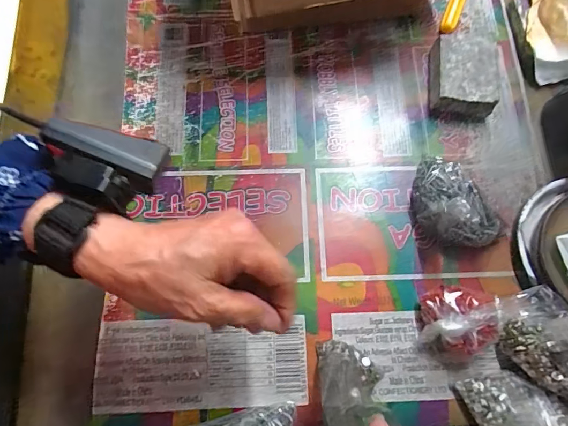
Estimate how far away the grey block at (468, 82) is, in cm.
39.4
